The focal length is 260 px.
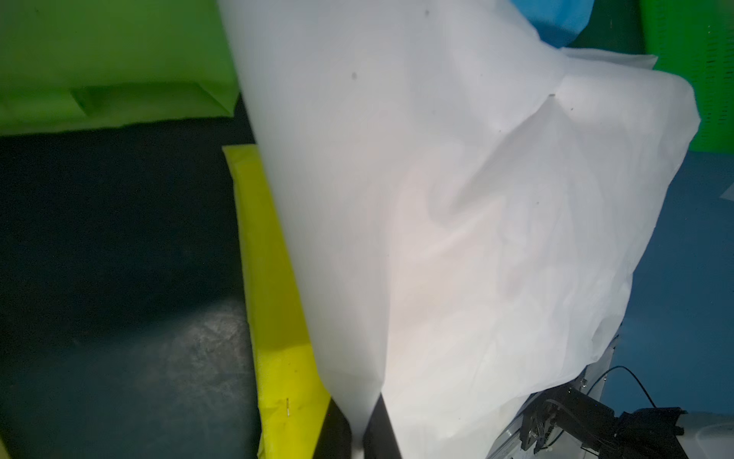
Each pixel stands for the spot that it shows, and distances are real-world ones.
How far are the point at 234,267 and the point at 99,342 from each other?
0.170 ft

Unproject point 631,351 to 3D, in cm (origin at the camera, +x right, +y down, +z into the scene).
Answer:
(62.5, 25.1, 59.5)

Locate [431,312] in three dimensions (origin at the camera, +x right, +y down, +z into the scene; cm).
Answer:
(3.0, 3.2, 11.6)

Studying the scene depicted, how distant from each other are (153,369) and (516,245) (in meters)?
0.18

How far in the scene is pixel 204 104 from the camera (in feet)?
0.31

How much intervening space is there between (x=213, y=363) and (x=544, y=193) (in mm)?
183

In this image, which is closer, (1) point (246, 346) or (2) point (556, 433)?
(1) point (246, 346)

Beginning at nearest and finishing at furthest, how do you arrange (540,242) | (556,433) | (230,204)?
(230,204)
(540,242)
(556,433)

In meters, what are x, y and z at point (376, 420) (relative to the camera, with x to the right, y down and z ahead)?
(0.004, 0.047, 0.070)

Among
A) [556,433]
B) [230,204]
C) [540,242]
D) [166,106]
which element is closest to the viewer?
[166,106]

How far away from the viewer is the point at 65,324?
91 millimetres

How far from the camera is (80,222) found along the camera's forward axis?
87 mm

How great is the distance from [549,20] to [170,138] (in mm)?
166

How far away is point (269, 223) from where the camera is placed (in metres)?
0.11

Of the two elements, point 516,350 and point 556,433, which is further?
point 556,433

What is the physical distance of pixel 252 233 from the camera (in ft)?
0.34

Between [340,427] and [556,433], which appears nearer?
[340,427]

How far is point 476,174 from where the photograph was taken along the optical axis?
10.7 cm

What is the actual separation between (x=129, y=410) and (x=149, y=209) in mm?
81

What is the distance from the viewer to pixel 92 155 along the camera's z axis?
0.08 metres

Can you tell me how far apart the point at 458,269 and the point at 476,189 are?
0.113 ft

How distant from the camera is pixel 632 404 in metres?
0.61

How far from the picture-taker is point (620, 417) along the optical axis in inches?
13.47
